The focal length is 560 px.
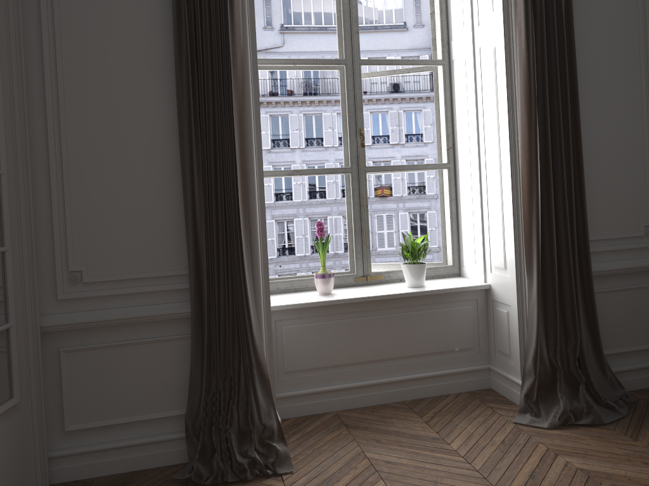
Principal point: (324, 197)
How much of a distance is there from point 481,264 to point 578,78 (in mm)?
1315

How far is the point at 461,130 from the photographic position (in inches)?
153

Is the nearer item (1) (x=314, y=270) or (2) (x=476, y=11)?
(2) (x=476, y=11)

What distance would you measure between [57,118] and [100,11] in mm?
577

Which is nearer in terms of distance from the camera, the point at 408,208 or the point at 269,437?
the point at 269,437

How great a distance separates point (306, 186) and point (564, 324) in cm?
387

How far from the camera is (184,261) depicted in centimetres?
289

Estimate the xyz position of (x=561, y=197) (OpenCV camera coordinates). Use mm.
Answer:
(1377, 1, 3249)

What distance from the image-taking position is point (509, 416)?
3.22m

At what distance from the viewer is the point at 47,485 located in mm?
2642

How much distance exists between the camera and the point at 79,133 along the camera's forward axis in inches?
109

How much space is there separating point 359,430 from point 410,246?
1.17 m

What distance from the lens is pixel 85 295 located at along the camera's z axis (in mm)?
2769

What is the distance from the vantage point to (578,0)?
3.46m

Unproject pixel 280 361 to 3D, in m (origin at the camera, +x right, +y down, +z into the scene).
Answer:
(-0.26, 0.99, 3.37)

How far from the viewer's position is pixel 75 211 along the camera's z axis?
2770mm

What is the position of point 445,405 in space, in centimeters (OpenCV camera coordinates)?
(74, 127, 343)

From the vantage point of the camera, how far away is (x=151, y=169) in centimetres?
286

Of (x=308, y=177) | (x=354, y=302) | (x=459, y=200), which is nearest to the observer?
(x=354, y=302)

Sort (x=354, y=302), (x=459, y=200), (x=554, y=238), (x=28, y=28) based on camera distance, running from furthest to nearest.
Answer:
(x=459, y=200) > (x=354, y=302) > (x=554, y=238) > (x=28, y=28)

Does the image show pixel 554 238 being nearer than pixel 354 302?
Yes

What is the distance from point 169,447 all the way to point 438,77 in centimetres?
297

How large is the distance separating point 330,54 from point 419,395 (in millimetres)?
4382
